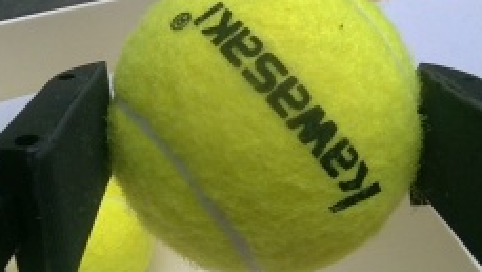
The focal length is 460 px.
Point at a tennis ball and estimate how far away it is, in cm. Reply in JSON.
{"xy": [264, 121], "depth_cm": 8.8}
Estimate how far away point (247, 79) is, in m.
0.088
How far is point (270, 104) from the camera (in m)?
0.088
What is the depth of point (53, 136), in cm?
7.9
